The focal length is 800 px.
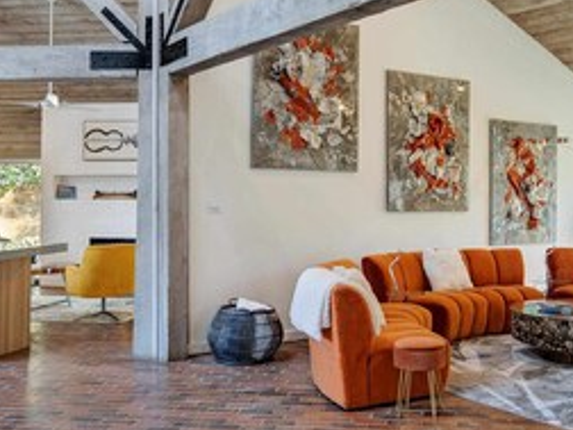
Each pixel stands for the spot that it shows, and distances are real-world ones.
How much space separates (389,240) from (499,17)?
2.98 m

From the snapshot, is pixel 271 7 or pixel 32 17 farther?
pixel 32 17

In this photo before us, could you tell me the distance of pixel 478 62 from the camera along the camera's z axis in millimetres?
8937

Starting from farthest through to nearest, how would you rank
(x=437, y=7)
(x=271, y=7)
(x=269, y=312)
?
(x=437, y=7) > (x=269, y=312) > (x=271, y=7)

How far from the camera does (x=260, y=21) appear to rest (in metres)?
5.05

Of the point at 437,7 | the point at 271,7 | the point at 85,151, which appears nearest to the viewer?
the point at 271,7

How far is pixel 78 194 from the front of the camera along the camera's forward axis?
11756mm

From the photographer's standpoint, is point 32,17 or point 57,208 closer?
point 32,17

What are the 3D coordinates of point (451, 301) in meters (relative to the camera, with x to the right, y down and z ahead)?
(1.52, 0.78, 7.38)

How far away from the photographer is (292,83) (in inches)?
299

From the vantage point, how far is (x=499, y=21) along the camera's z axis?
9044 mm

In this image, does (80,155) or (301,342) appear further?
(80,155)

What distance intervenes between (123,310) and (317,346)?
4623 mm

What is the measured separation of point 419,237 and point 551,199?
2.11m

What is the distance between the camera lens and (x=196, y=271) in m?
7.23

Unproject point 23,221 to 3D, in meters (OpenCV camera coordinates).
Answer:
(-3.90, 0.05, 12.74)

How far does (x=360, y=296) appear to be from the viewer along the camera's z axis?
5360mm

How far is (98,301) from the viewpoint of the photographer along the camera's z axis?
10666 millimetres

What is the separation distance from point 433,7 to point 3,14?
4826 mm

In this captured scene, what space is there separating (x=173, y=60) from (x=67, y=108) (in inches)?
212

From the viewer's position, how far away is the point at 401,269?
7731 millimetres

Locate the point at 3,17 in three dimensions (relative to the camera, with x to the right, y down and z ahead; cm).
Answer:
(-317, -226, 929)

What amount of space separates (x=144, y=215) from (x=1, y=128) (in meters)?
5.71
